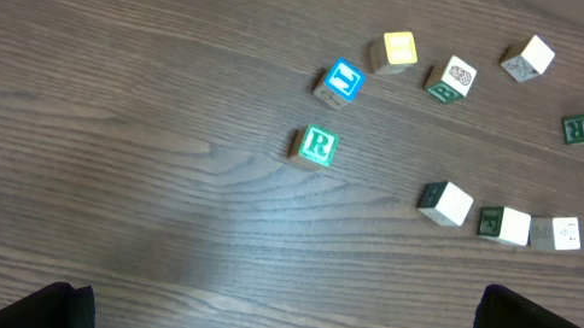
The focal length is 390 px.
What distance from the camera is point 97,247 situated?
1.002 ft

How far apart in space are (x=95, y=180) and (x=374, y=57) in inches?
11.01

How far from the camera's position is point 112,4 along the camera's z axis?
335mm

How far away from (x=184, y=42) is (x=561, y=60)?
42.0 cm

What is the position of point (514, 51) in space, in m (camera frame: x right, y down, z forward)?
(0.234, -0.119, 0.427)

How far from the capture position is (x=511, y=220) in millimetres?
380

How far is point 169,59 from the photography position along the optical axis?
34.2 centimetres

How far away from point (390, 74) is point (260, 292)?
9.68 inches

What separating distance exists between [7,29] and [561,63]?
0.563m

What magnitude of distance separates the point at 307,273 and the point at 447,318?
0.148 meters

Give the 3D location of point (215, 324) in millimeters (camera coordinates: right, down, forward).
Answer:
(-65, 135, 323)

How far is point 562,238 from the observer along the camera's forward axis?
39.5 cm

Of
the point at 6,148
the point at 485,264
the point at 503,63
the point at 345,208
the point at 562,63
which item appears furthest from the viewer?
the point at 562,63

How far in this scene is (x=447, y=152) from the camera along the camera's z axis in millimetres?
407

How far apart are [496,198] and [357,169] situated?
156mm

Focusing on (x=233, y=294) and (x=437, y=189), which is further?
(x=437, y=189)

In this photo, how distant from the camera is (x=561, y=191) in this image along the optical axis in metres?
0.440

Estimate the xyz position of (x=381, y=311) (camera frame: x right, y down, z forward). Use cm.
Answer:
(8.2, 13.7, 36.6)

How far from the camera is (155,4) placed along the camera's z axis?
13.58 inches

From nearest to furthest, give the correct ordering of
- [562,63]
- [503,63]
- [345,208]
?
[345,208] → [503,63] → [562,63]

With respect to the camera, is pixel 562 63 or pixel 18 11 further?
pixel 562 63

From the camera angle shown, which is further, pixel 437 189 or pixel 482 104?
pixel 482 104

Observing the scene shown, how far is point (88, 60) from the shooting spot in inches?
12.71
